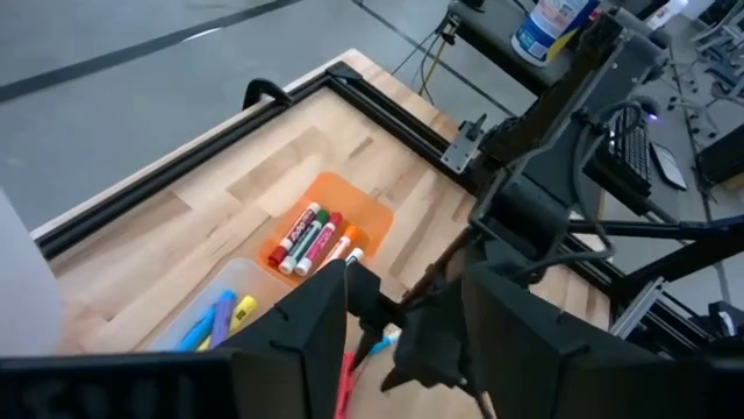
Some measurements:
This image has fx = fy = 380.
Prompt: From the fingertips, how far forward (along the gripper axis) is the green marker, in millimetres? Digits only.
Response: 394

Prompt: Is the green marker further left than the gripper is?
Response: Yes.

